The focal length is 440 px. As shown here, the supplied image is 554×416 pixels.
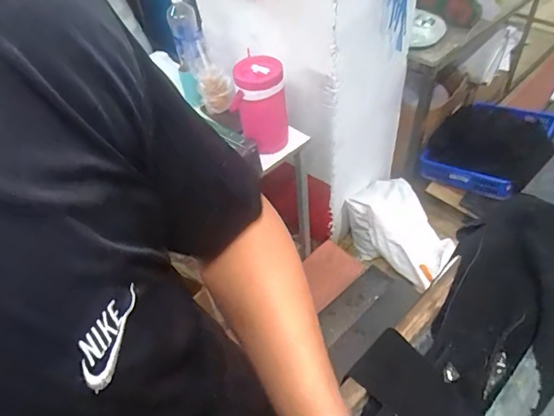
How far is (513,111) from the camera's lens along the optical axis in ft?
7.450

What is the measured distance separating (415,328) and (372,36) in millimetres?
1140

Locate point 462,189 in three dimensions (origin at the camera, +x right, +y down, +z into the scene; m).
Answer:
(0.847, -0.086, 1.958)

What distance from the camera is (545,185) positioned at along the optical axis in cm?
75.6

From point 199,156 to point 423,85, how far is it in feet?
5.625

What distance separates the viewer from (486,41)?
6.633ft

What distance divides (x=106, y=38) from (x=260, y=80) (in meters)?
1.047

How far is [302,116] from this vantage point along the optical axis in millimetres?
1634

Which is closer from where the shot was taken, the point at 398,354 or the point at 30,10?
the point at 30,10

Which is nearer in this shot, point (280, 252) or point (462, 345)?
point (280, 252)

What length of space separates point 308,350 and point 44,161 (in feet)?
0.729

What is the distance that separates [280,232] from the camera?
1.280 ft

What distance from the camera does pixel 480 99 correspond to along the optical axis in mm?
2572

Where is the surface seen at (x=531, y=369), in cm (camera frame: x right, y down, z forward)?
(31.3, 19.9, 52.4)

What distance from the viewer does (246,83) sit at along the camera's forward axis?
1169mm

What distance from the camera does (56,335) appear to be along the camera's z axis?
184 millimetres

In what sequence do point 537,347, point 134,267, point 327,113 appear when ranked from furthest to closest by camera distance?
1. point 327,113
2. point 537,347
3. point 134,267

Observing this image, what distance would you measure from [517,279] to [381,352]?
0.747 ft

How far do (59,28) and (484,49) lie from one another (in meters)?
2.285

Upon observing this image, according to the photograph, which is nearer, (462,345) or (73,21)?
(73,21)

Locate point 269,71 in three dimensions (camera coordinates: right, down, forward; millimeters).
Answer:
(-21, -376, 1208)

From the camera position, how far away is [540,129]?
2077 millimetres

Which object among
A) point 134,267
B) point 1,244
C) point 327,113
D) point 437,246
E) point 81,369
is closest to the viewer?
point 1,244
